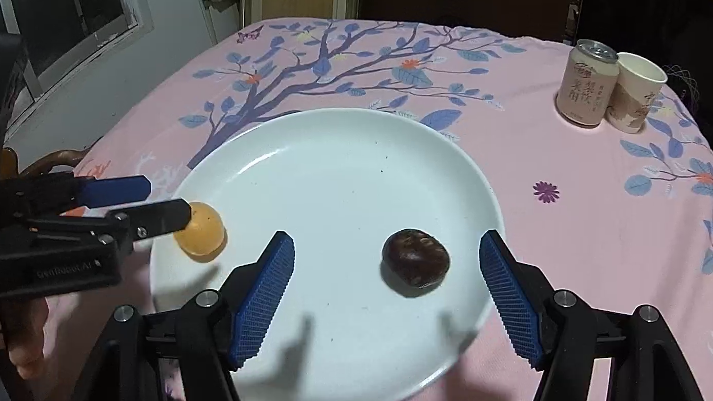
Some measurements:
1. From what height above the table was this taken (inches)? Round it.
The camera is 8 inches above the table.
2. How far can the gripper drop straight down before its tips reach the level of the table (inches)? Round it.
The tool tip's height over the table is 4 inches.
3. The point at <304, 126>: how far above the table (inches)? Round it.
Relative to the table, the height of the point at <304, 126> is 1 inch.
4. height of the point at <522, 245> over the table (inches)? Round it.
Measured up from the table, the point at <522, 245> is at 0 inches.
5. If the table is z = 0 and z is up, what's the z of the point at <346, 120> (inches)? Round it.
Relative to the table, the height of the point at <346, 120> is 1 inch.
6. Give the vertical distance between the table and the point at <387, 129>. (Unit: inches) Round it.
Relative to the table, the height of the point at <387, 129> is 1 inch.
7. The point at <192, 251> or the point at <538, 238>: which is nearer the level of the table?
The one that's lower is the point at <538, 238>.
